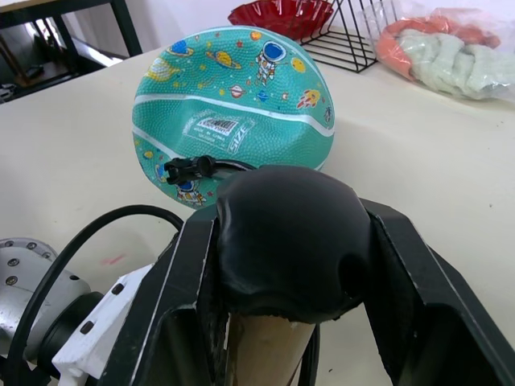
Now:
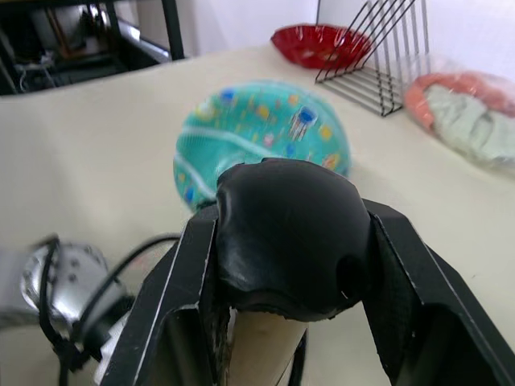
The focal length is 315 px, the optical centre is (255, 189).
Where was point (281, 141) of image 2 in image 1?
[250, 91]
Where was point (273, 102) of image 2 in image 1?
[234, 45]
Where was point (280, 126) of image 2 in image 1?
[246, 74]
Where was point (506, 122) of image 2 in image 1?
[487, 51]
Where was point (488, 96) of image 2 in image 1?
[463, 30]
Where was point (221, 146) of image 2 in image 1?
[186, 110]
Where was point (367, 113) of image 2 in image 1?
[341, 72]
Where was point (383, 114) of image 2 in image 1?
[358, 71]
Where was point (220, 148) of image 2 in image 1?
[184, 112]
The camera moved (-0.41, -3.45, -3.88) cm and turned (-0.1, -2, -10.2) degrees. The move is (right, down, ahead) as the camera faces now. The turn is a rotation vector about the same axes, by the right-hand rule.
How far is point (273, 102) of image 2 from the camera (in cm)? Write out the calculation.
In image 1: (234, 45)
Lens distortion: small
With the camera's turn undone = (234, 45) rotated by (0.1, 2, 10.2) degrees = (271, 44)
Parallax in y = 44 − 102 = -58 px
Pixels from centre = 44 − 189 = -145 px
Depth = (focal length × move down − pixels from centre × move ahead) / parallax = (315 × (-3.45) − (-145) × (-3.88)) / (-58) = (-1086.75 − 562.6) / (-58) = -1649.35 / (-58) = 28.4 cm
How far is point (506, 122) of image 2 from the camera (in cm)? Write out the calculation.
In image 1: (487, 51)
Lens distortion: too large to triangulate
Depth ≈ 47.9 cm
